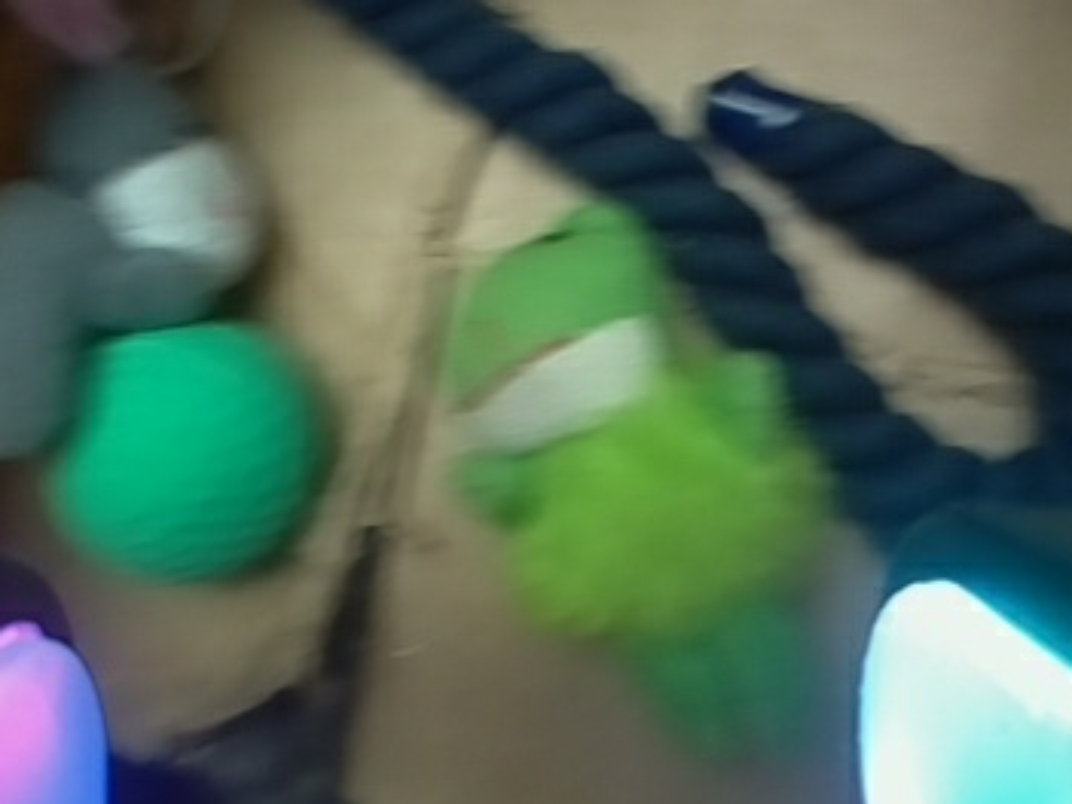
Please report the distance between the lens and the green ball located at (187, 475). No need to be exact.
around 14 centimetres
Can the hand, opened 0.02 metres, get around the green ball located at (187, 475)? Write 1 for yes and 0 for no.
0
